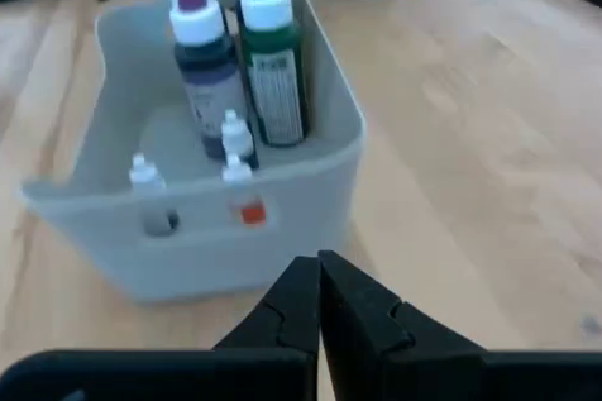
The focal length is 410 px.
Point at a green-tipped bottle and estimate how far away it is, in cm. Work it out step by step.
Location: (271, 34)
Edge pixels: (246, 58), (300, 53)
Apparent span = sqrt((300 - 246)**2 + (58 - 53)**2) = 54 px
Actual span ~ 3.0 cm
Distance = focal length * actual span / apparent span = 410 * 3.0 / 54 = 22.8 cm
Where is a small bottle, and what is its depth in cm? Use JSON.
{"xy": [238, 138], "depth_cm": 22.8}
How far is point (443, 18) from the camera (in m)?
0.393
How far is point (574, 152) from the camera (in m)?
0.254
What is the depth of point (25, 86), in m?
0.383
